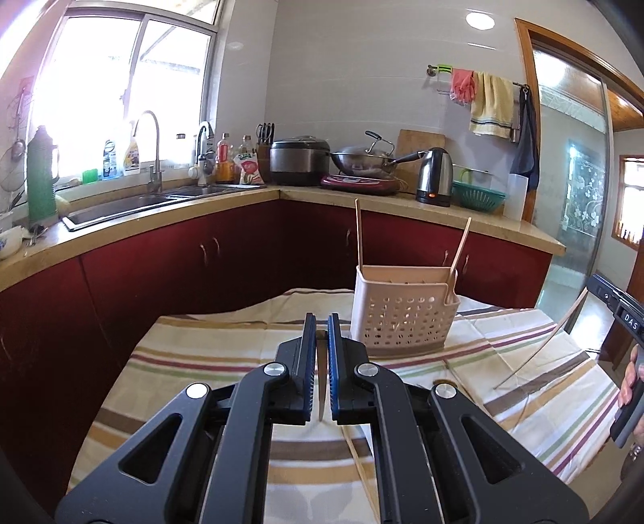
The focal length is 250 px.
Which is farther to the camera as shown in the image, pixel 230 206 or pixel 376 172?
pixel 376 172

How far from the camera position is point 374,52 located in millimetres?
1090

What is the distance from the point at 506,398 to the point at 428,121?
1328mm

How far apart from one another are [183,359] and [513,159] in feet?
5.134

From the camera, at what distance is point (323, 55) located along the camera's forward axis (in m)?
1.227

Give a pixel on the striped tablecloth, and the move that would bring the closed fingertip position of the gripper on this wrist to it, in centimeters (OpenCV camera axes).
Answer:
[193, 362], offset (-21.3, 13.5, 21.4)

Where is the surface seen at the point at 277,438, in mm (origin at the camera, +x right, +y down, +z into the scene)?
(-56, 220, 245)

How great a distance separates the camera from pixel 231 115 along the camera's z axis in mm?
1294

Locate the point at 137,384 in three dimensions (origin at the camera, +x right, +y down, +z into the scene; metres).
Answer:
(-0.290, 0.195, 0.271)

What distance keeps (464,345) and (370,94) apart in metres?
1.392

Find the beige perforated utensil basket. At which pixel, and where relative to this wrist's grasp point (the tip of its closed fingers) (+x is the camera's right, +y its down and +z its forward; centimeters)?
(404,318), offset (12.9, 5.6, 23.7)

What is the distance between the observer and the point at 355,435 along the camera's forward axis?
256 millimetres

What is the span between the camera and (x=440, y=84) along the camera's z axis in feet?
3.292

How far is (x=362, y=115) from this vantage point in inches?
50.30

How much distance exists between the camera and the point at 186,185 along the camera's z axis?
3.686ft

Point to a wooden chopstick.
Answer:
(322, 393)

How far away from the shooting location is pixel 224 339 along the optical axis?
0.411 metres

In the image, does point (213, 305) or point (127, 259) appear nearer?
point (127, 259)

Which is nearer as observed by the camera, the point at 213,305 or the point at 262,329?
the point at 262,329

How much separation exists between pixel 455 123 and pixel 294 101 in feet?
3.420
